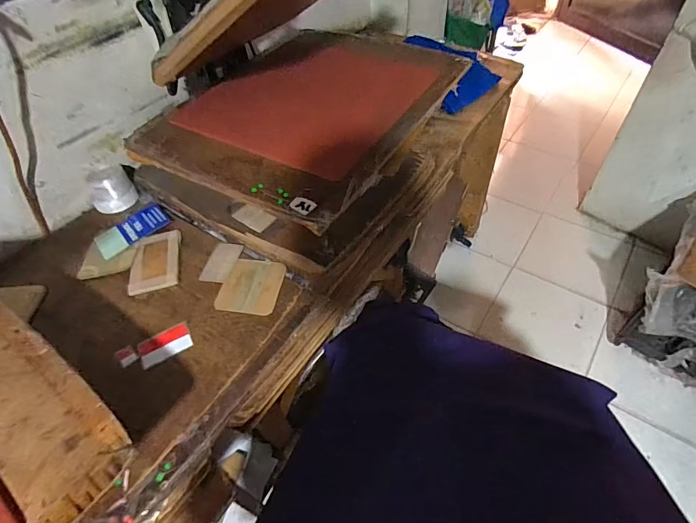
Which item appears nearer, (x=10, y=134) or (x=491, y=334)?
(x=10, y=134)

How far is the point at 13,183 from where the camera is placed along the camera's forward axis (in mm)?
798

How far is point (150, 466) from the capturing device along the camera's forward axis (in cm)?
56.4

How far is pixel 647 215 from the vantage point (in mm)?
1755

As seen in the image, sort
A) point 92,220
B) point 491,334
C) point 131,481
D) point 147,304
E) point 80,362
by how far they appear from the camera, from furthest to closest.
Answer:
point 491,334
point 92,220
point 147,304
point 80,362
point 131,481

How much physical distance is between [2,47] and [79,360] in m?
0.558

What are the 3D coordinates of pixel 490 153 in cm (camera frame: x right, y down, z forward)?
(56.2, -42.4, 156.7)

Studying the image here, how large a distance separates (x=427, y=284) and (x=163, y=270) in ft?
3.591

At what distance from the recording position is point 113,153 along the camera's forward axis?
946 millimetres

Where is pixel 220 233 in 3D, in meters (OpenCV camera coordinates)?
(-0.264, -0.058, 0.844)

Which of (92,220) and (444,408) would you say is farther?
(92,220)

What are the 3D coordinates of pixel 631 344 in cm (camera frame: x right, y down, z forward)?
(103.7, 30.3, 144.0)

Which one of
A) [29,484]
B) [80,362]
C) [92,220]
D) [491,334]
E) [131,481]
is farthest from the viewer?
[491,334]

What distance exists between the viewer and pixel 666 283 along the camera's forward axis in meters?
1.164

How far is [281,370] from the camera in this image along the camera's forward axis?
27.23 inches

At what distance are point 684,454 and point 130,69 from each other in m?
1.886

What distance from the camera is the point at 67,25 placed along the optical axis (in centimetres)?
77.9

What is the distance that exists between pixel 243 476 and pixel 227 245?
0.584 m

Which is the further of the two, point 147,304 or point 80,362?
point 147,304

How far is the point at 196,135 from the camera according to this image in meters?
0.744

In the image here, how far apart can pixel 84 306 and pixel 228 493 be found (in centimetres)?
42.5

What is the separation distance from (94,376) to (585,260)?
6.265 feet

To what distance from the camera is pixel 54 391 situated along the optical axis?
481mm
